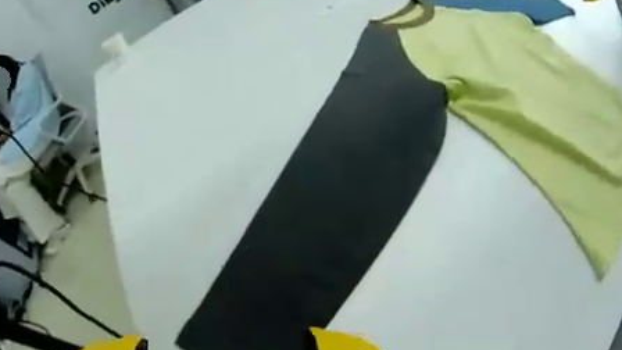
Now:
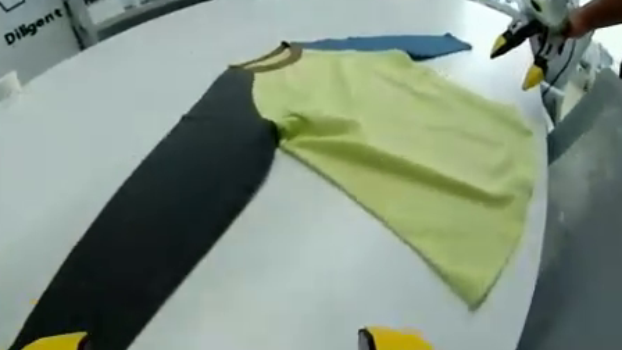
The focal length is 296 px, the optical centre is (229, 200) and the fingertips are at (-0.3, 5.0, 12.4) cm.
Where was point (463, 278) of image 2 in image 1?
[595, 250]
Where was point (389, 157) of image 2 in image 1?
[543, 130]
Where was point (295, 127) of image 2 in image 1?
[459, 89]
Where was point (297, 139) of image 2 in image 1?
[462, 102]
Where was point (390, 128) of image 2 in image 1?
[535, 99]
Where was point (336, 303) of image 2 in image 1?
[510, 268]
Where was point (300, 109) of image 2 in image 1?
[459, 71]
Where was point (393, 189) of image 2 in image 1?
[550, 163]
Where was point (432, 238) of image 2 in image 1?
[577, 211]
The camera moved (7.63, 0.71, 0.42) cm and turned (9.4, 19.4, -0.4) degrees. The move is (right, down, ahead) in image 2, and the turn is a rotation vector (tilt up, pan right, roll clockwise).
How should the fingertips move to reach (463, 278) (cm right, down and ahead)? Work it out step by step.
Match in image 1: (595, 250)
Lens distortion: too large to triangulate
Estimated depth ~ 15.3 cm
Right of the camera ~ 16.3 cm
Down from the camera ~ 5.4 cm
Offset = (right, down, depth) - fingertips = (16.3, 5.4, 15.3) - (-0.3, 5.0, 12.4) = (16.6, 0.4, 2.9) cm
Between the fingers? no
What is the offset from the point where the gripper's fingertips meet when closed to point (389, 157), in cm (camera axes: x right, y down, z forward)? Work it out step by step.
Match in image 1: (543, 130)
Lens distortion: too large to triangulate
Estimated depth ~ 22.9 cm
Right of the camera ~ 13.9 cm
Down from the camera ~ -3.8 cm
Offset = (right, down, depth) - fingertips = (13.9, -3.8, 22.9) - (-0.3, 5.0, 12.4) = (14.2, -8.8, 10.5) cm
Between the fingers? no
